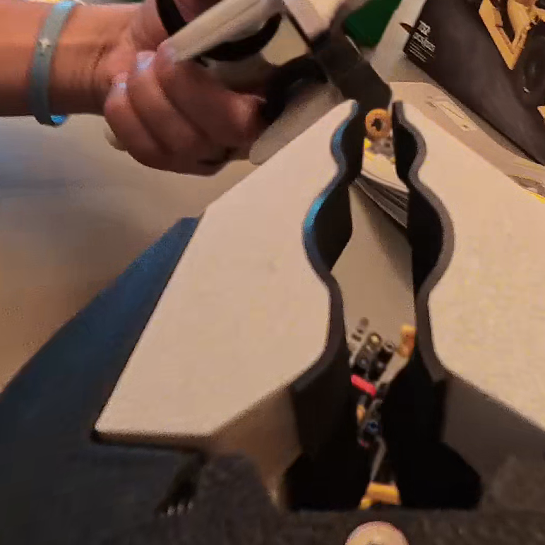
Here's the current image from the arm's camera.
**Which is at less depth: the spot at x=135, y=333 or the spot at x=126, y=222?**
The spot at x=135, y=333.

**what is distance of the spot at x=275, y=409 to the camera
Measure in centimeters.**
Approx. 7.2 centimeters.

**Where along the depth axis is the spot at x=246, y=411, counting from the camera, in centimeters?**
Approx. 7.2 centimeters.

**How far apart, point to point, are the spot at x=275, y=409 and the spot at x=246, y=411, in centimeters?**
Approx. 0.3 centimeters.

